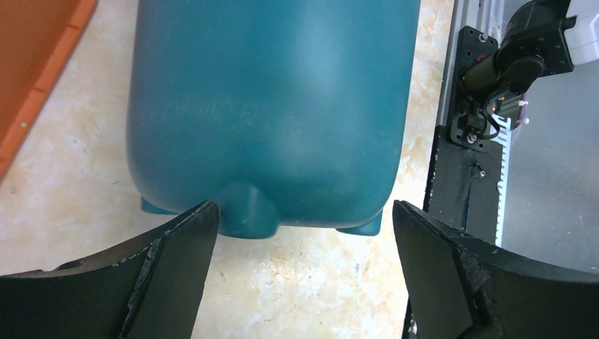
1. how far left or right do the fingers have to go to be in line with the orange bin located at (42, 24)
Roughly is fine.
left: 25 cm
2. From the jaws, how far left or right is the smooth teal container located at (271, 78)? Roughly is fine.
left: 2 cm
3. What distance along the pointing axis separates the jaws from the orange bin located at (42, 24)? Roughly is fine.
21 cm
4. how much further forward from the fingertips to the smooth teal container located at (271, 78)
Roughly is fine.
6 cm
